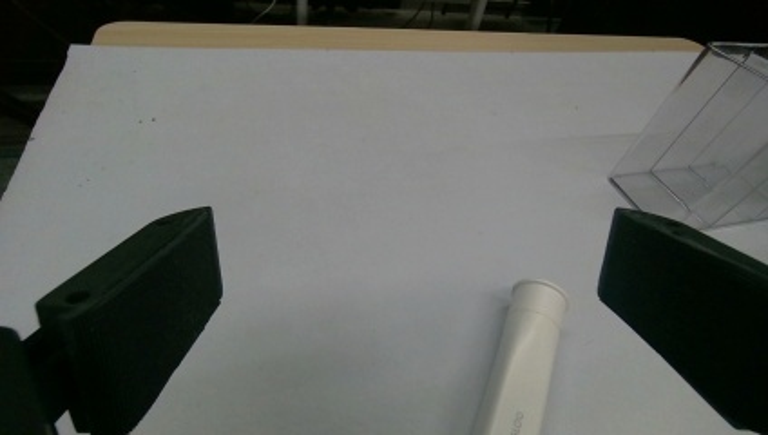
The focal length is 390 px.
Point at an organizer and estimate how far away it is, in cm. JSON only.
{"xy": [707, 144], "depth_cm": 24.1}
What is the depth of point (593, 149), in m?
0.318
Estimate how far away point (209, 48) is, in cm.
33.6
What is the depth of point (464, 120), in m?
0.317
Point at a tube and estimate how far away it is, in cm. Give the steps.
Pixel: (524, 361)
Edges: (497, 354), (551, 370)
Span in the image = √((551 − 497)² + (370 − 354)²) = 56 px
True span ≈ 2.2 cm
Distance = focal length × true span / span in the image = 390 × 2.2 / 56 = 15.3 cm
